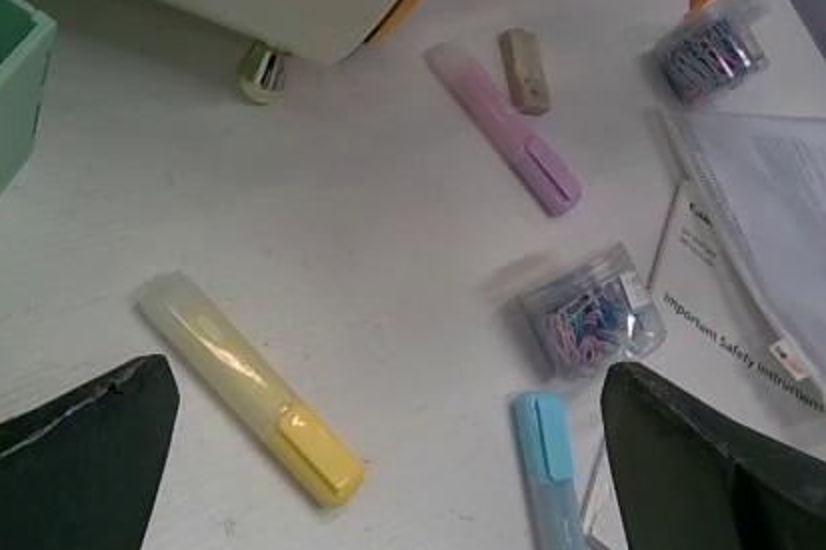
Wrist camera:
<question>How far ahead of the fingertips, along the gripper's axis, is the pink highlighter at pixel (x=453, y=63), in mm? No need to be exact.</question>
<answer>303 millimetres</answer>
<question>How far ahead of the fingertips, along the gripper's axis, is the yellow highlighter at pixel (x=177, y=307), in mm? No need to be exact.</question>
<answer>113 millimetres</answer>
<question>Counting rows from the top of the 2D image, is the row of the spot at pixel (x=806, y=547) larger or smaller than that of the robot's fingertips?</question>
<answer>Larger</answer>
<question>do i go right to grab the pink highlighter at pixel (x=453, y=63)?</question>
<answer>Yes</answer>
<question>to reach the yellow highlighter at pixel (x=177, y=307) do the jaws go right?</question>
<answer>No</answer>
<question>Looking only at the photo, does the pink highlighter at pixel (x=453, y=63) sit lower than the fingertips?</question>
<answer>No</answer>
